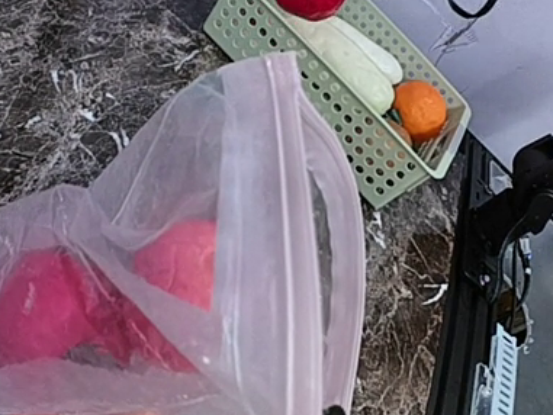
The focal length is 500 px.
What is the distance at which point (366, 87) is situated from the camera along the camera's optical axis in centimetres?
52.3

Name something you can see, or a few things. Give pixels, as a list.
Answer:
- pinkish zipper strip [291,250]

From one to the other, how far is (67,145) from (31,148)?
28 mm

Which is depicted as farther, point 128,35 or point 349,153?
point 349,153

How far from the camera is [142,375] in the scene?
192 millimetres

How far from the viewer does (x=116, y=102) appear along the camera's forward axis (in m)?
0.392

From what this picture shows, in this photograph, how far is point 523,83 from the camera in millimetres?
675

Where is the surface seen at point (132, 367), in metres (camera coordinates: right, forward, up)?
(-0.059, 0.192, -0.066)

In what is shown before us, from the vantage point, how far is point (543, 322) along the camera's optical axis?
0.594 m

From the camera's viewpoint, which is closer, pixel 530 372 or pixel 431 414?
pixel 431 414

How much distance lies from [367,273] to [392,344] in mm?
70

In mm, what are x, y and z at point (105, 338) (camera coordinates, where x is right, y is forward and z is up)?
(-70, 191, -54)

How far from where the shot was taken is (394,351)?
1.385 ft

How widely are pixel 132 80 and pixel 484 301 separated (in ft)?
1.461

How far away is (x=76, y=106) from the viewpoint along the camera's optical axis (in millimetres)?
366

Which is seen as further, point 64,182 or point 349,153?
point 349,153

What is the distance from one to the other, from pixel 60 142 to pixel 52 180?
34 mm

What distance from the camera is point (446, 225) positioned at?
57.3 centimetres
